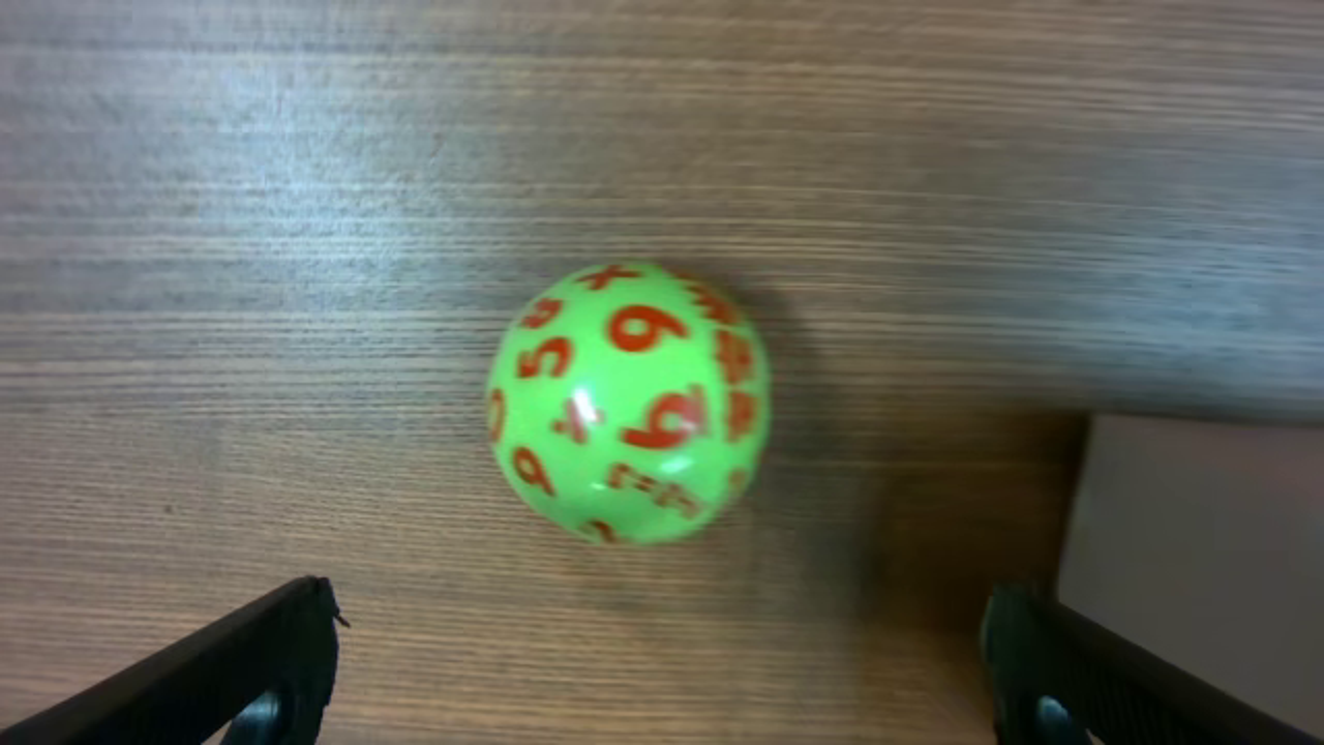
> What width must the gripper clear to close on the green ball at column 632, row 375? Report lengths in centimeters. Digits only.
6.0
